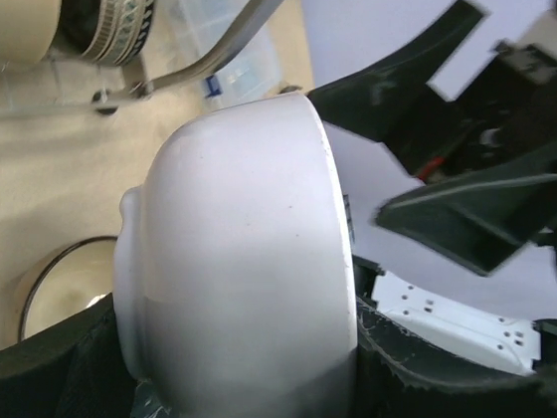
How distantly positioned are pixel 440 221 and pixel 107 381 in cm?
15.9

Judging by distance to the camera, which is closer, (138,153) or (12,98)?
(12,98)

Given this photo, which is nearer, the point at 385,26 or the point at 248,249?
the point at 248,249

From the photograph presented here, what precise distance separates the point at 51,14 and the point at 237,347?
0.703 ft

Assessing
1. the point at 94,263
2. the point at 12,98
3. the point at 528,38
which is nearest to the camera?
the point at 528,38

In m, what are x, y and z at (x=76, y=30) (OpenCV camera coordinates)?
(-0.126, -0.111, 0.258)

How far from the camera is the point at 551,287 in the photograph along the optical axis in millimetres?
711

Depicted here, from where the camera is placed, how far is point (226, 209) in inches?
3.56

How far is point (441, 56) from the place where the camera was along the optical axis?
0.864 ft

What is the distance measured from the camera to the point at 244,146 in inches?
3.87

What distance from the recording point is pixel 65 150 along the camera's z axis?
0.357 metres

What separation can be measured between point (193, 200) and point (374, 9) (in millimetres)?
711

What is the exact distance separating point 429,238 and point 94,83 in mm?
324

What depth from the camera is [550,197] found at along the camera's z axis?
20.4 centimetres

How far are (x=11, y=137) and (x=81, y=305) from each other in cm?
15.1

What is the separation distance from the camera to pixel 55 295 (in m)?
0.346

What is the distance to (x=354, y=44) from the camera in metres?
0.732

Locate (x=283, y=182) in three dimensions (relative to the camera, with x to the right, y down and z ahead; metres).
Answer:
(0.001, -0.006, 0.092)

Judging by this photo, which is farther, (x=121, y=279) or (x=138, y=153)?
(x=138, y=153)

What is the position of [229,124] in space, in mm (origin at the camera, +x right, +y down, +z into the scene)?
(-12, -21, 104)

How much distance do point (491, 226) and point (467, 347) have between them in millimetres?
331

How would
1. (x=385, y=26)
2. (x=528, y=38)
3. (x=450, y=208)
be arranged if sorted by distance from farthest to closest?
(x=385, y=26) > (x=528, y=38) > (x=450, y=208)

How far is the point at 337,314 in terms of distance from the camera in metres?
0.086
